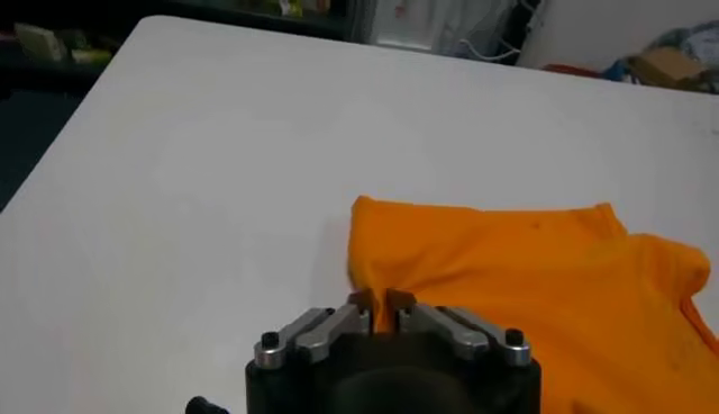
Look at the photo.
The depth of the surface at (x=170, y=113) exceeds that of the surface at (x=14, y=236) by 11.6 cm.
In camera coordinates, the surface at (x=389, y=84) has a depth of 47.8 cm.
Comparing how far the surface at (x=548, y=20) and the surface at (x=208, y=158) are from the camera, the nearer is the surface at (x=208, y=158).
The straight-line distance between the surface at (x=14, y=236) and the surface at (x=170, y=113) is 16.3 cm.
